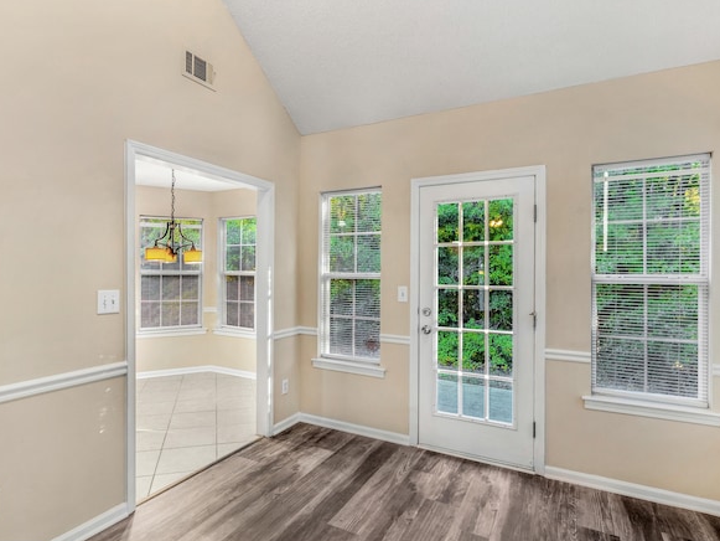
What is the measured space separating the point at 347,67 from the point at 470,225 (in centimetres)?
153

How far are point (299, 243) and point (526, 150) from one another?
2064mm

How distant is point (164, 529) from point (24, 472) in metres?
0.73

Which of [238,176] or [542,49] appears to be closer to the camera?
[542,49]

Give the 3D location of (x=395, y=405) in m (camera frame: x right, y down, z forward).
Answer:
(0.30, 1.11, 3.08)

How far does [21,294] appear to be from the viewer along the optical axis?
5.82ft

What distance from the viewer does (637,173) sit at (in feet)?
7.79

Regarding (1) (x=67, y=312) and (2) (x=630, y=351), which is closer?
(1) (x=67, y=312)

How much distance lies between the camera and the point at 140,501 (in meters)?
2.27

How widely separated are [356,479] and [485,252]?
183 centimetres

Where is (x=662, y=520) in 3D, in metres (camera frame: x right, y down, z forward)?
(1.72, 1.42, 2.07)

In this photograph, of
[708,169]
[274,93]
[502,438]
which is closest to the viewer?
[708,169]

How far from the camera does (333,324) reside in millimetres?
3447

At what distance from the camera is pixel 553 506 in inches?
86.8

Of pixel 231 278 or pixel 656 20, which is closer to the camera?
pixel 656 20

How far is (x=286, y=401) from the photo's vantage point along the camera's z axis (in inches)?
133

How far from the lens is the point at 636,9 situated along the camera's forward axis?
6.86 ft

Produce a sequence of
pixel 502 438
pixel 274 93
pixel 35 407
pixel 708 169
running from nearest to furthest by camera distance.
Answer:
pixel 35 407 < pixel 708 169 < pixel 502 438 < pixel 274 93

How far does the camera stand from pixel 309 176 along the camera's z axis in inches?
138

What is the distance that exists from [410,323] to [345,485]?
1.24 m

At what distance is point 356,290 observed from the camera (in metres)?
3.33

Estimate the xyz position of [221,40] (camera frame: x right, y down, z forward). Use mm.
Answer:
(-987, -1641, 2727)

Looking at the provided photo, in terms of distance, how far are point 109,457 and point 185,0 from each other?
280cm
